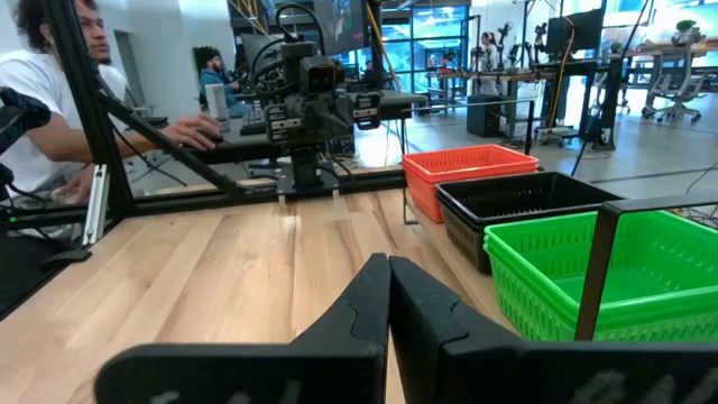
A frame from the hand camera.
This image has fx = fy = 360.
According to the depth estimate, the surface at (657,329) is 19.4 centimeters from the camera.
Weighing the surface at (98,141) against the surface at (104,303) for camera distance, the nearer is the surface at (104,303).
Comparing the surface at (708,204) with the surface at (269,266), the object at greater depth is the surface at (269,266).
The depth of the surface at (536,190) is 42.5 centimeters.
